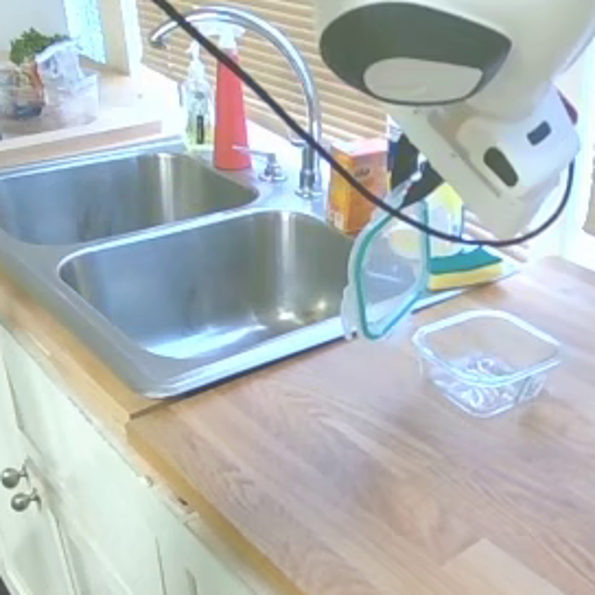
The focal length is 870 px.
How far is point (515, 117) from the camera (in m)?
0.576
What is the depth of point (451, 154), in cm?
65.8
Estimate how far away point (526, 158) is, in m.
0.594
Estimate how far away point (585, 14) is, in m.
0.480
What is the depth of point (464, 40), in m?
0.477
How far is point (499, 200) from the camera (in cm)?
65.2
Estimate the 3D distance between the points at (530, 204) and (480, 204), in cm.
5.7
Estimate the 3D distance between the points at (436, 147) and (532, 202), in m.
0.095
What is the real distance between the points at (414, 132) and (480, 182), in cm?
7.0
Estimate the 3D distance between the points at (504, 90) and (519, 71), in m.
0.028
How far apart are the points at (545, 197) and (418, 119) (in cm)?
11.7
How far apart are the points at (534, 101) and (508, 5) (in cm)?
10.4
